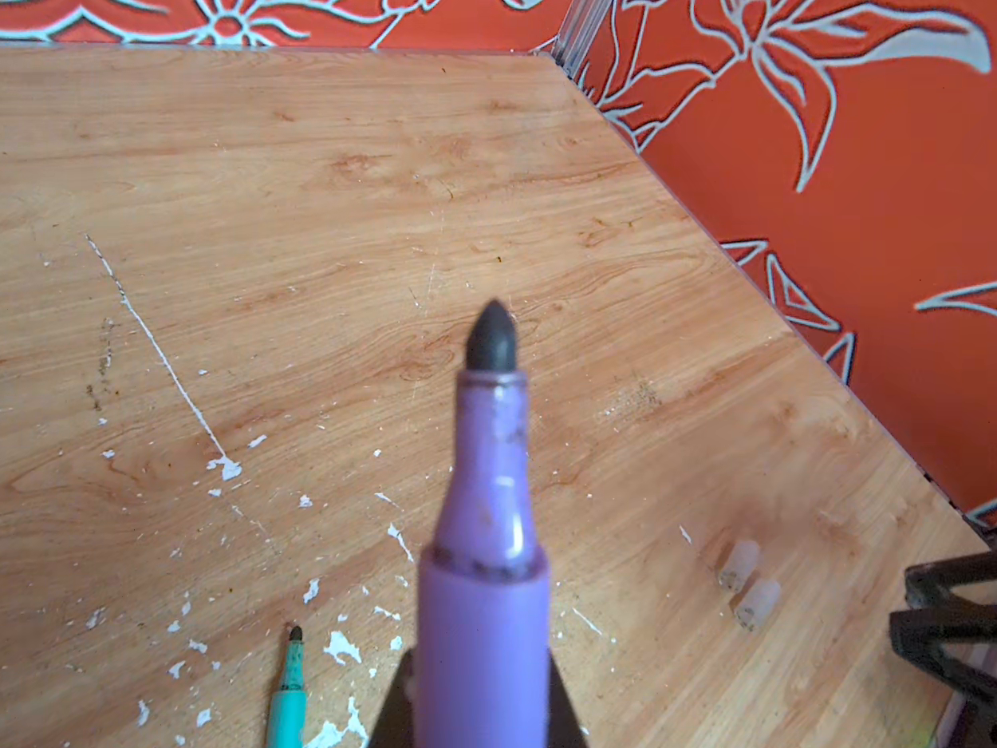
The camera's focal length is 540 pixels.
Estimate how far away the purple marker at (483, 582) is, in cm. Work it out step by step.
Actual span: about 1.4 cm
Edge pixels: (419, 582), (549, 584)
Span in the image = sqrt((549 - 419)^2 + (584 - 582)^2) = 130 px
Depth = focal length * actual span / span in the image = 540 * 1.4 / 130 = 5.8 cm
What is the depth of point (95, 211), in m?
0.350
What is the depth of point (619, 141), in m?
0.648
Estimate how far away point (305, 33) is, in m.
0.550
